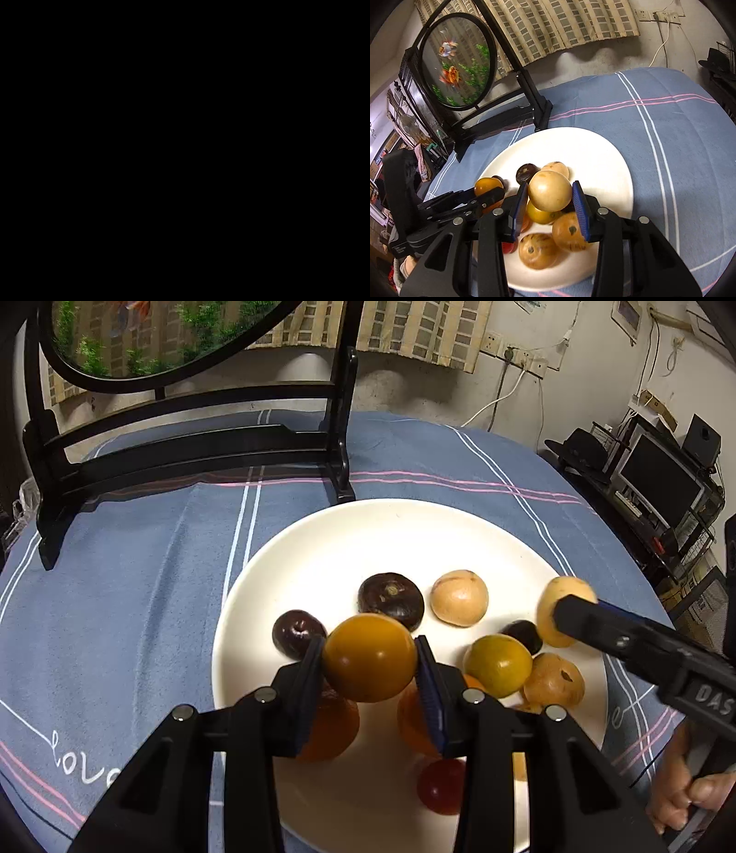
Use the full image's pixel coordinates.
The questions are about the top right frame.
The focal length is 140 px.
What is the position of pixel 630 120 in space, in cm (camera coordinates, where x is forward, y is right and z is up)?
(21.3, 13.8, 5.1)

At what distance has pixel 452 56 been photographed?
0.757 ft

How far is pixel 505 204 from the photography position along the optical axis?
0.08 meters

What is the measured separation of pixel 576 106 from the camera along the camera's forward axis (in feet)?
1.04

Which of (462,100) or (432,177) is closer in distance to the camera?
(462,100)

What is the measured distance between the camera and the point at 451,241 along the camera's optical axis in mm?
48

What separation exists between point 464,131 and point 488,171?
0.31 m

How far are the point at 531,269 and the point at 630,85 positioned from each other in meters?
0.40

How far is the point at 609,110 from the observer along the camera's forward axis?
25.5 centimetres

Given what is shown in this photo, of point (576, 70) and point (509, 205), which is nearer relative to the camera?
point (509, 205)

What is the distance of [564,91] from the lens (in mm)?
403

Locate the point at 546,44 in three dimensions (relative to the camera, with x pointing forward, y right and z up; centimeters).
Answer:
(66.0, -2.9, 61.6)

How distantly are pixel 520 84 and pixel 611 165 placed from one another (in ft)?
0.79

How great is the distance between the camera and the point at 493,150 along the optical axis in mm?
354

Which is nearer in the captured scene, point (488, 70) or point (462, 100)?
point (488, 70)

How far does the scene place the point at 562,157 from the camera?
9.00 inches

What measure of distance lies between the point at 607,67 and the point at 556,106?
648mm
